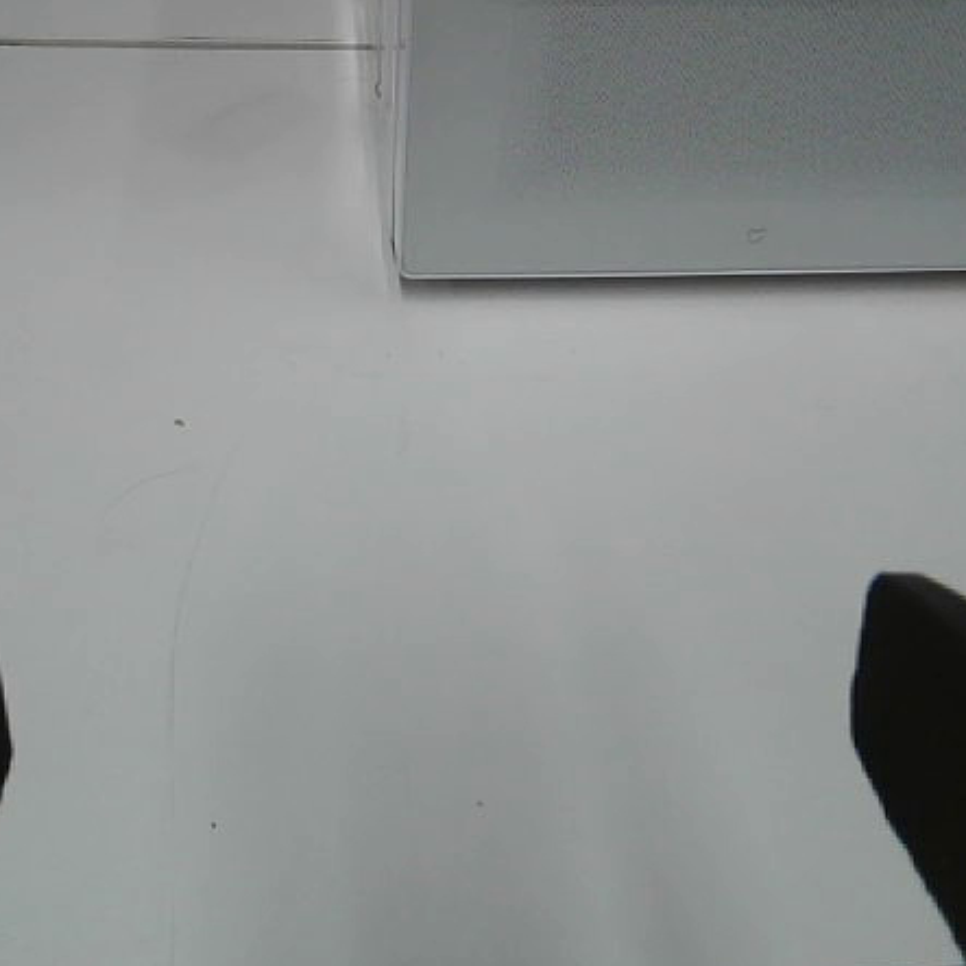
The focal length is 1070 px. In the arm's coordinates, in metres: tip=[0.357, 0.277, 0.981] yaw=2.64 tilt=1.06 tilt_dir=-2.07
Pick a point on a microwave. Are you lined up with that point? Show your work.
Microwave: pixel (764, 110)
Spot straight below the gripper: below the picture
Offset right in the picture: about 0.151 m
Offset up in the picture: about 0.363 m
Picture right, in the arm's axes = (cos(yaw), sin(yaw)) = (cos(2.64), sin(2.64)) = (-0.877, 0.481)
Picture up, in the arm's axes = (-sin(yaw), cos(yaw)) = (-0.481, -0.877)
Move = offset right * picture right + offset up * picture up = 0.151 * (-0.877, 0.481) + 0.363 * (-0.481, -0.877) = (-0.307, -0.246) m
Target = tip + move = (0.357, 0.277) + (-0.307, -0.246) = (0.050, 0.031) m
Distance to move = sqrt((-0.307)^2 + (-0.246)^2) = 0.393 m
Lined up (within 0.02 m)? 0.393 >= 0.02, so no
